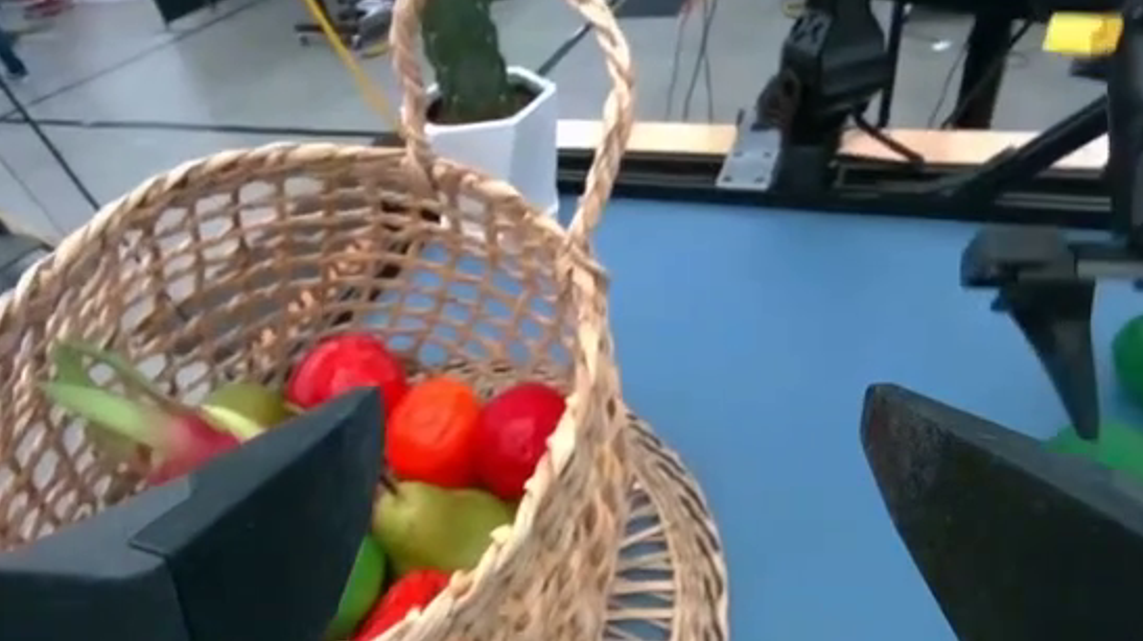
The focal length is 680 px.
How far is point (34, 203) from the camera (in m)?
2.897
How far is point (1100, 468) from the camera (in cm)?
7.4
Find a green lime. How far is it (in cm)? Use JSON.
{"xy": [1125, 449], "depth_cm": 33.2}
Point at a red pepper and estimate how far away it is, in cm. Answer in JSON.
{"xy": [423, 579], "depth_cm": 30.1}
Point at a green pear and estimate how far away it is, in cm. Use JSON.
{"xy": [433, 523], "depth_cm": 32.3}
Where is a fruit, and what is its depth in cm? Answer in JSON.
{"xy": [521, 416], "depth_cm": 36.2}
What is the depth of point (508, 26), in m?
4.137
